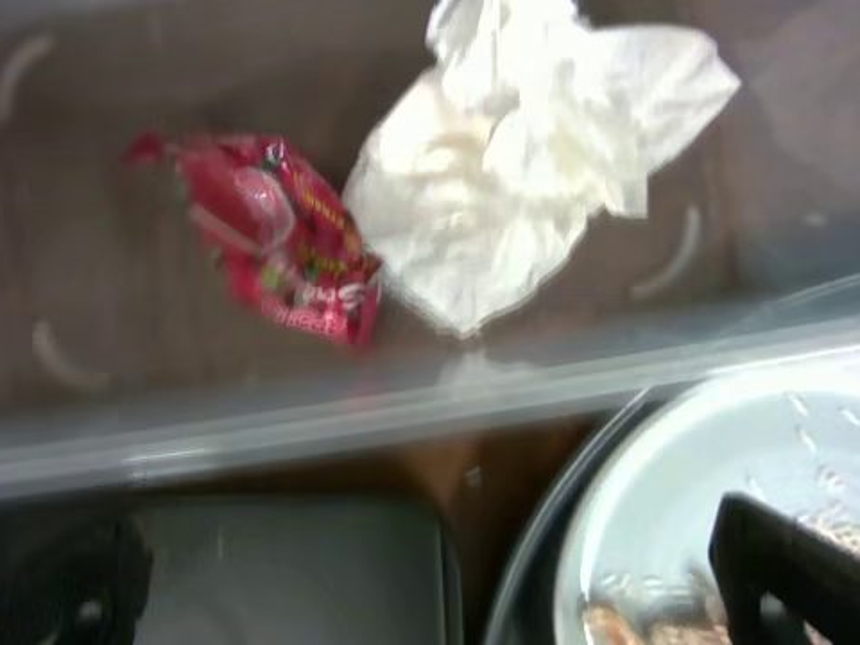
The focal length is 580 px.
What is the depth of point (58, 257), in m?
0.250
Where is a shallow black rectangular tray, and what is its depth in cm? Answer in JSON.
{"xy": [291, 565], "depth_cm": 24.0}
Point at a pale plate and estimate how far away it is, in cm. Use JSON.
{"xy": [756, 468], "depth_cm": 21.3}
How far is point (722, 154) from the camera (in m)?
0.222
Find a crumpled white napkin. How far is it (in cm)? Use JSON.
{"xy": [533, 153], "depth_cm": 19.7}
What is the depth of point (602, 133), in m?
0.199
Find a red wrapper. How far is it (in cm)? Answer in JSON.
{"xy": [282, 233], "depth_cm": 21.6}
